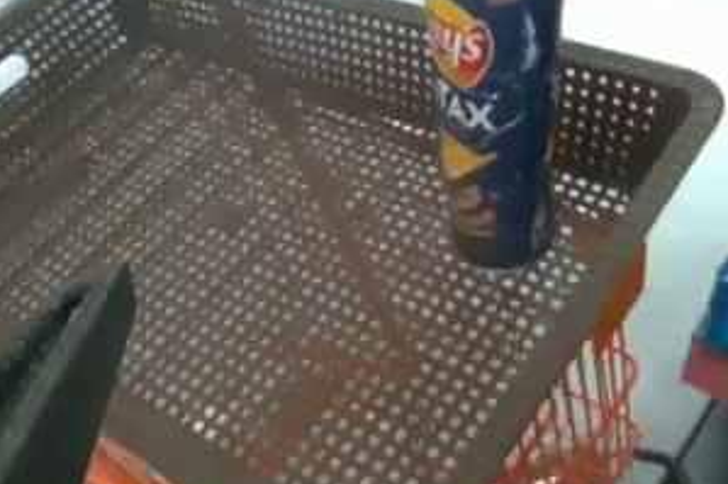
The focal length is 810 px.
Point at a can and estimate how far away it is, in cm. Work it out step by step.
Position in the image: (495, 100)
Edge pixels: (437, 85), (556, 85)
Apparent span = 556 - 437 = 119 px
Physical span ≈ 5.9 cm
Depth = focal length · physical span / apparent span = 810 · 5.9 / 119 = 40.2 cm
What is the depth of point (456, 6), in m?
0.356
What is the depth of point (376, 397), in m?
0.479
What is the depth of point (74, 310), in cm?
11.2
